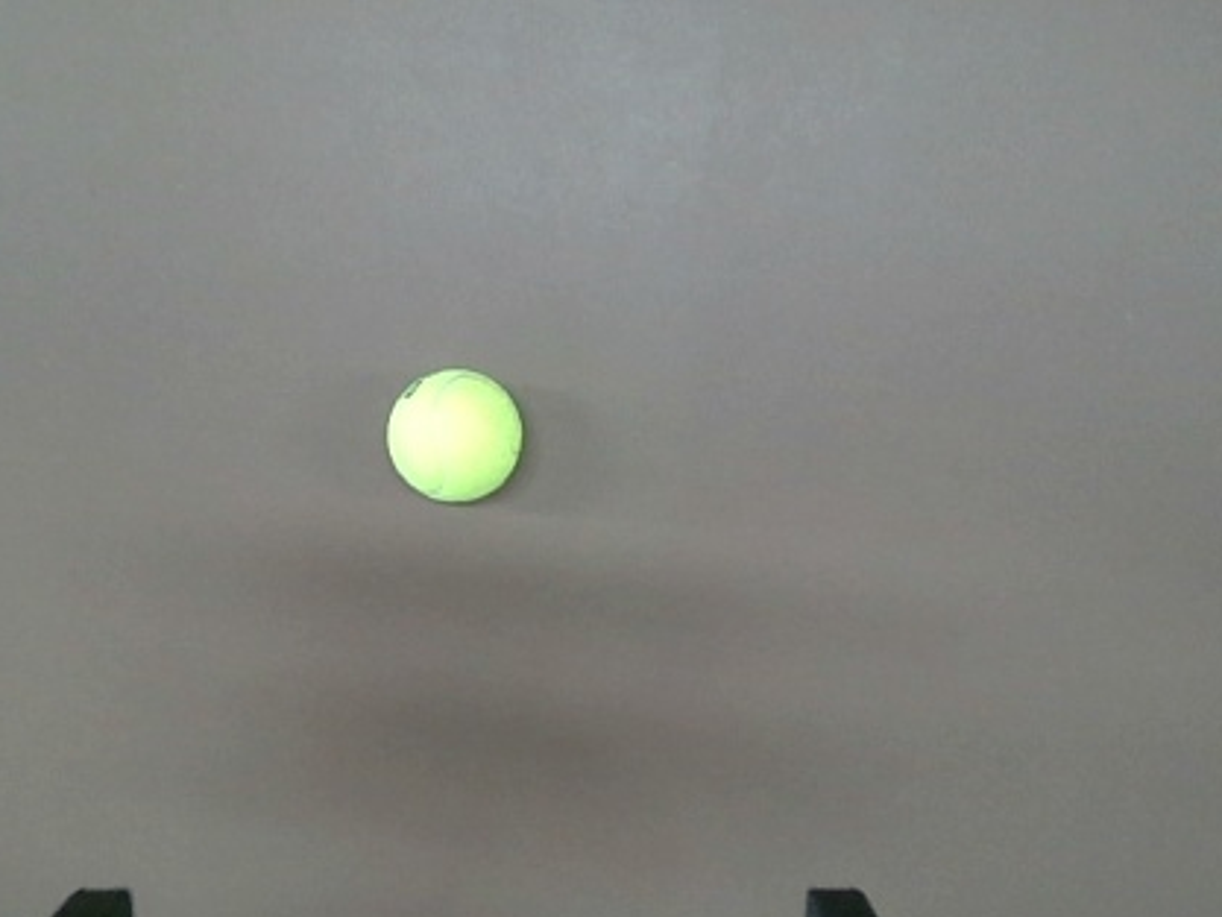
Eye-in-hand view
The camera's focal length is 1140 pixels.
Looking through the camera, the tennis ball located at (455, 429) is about 54.2 cm away.
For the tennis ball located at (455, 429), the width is 6.4 cm.
